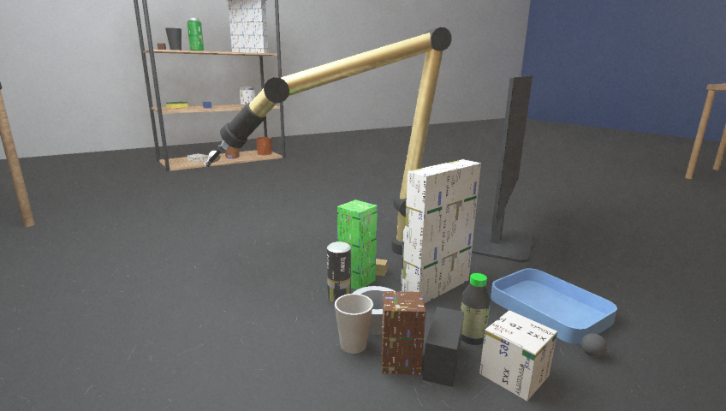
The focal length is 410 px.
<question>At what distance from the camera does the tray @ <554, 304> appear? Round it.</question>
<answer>0.94 m</answer>
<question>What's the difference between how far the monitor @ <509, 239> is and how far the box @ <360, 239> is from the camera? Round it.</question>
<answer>0.33 m</answer>
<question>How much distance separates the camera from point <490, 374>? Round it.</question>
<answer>0.71 m</answer>
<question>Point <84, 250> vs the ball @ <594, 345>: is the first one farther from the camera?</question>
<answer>yes</answer>
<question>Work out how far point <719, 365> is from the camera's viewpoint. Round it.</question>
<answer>0.75 m</answer>
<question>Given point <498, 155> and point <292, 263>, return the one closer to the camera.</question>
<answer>point <292, 263></answer>
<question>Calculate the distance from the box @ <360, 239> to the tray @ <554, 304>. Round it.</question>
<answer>0.47 m</answer>
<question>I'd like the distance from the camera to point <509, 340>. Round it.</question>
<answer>0.67 m</answer>
